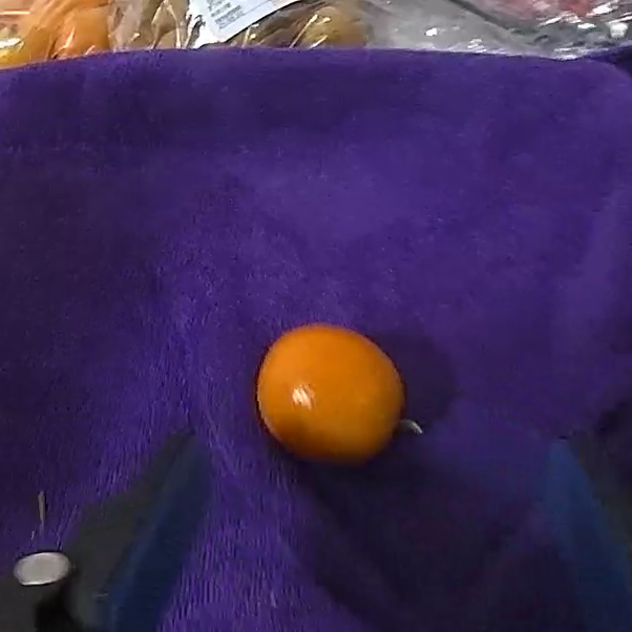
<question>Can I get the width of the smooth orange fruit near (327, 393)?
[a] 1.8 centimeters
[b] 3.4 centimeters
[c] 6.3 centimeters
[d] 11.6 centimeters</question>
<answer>b</answer>
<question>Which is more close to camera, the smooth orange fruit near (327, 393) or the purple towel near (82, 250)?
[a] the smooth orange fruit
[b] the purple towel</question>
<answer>a</answer>
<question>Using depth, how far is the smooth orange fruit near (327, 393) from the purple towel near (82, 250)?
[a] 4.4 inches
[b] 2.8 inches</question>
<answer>a</answer>
